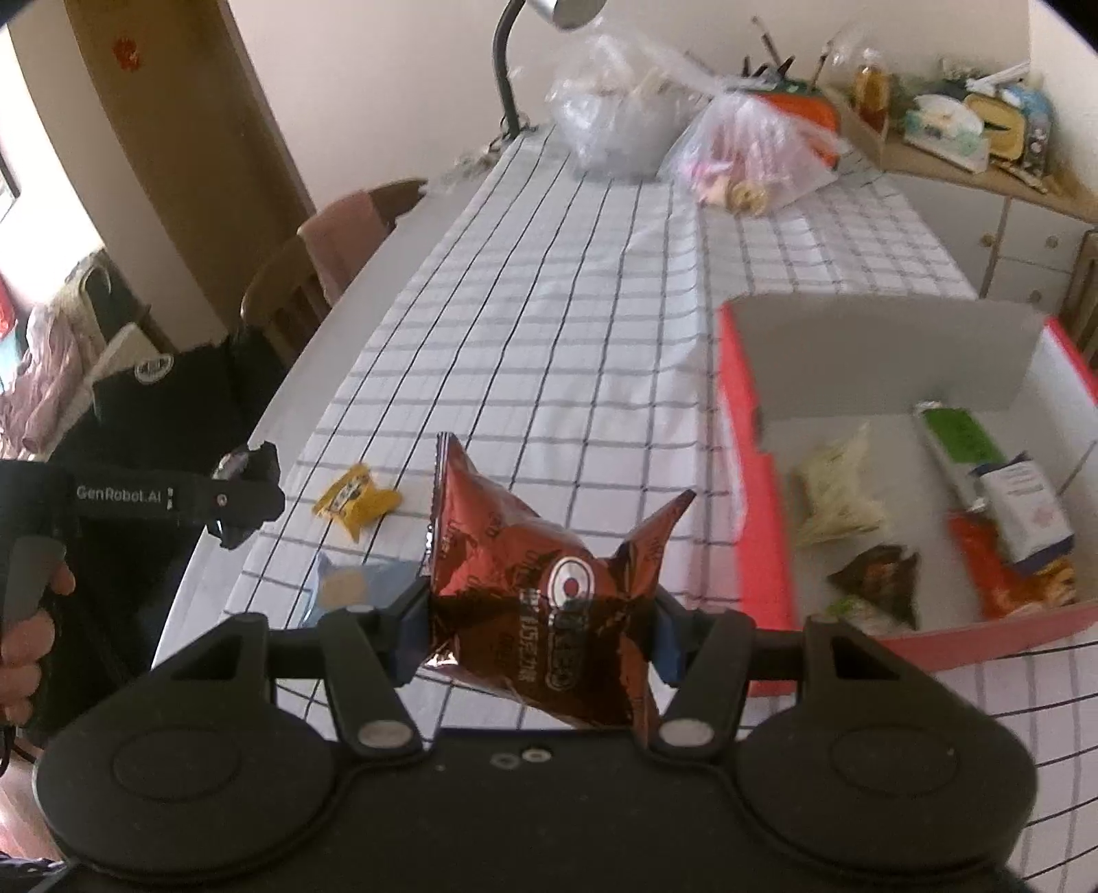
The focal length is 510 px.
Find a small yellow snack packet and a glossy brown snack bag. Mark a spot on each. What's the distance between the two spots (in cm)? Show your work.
Small yellow snack packet: pixel (352, 500), depth ≈ 35.9 cm
Glossy brown snack bag: pixel (539, 622), depth ≈ 11.2 cm
Difference in the image plane ≈ 13.9 cm
Depth difference = 35.9 − 11.2 = 24.7 cm
Distance = √(difference in the image plane² + depth difference²) = √(13.9² + 24.7²) = 28.3 cm
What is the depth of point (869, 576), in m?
0.240
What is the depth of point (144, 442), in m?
0.606
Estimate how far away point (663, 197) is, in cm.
60.9
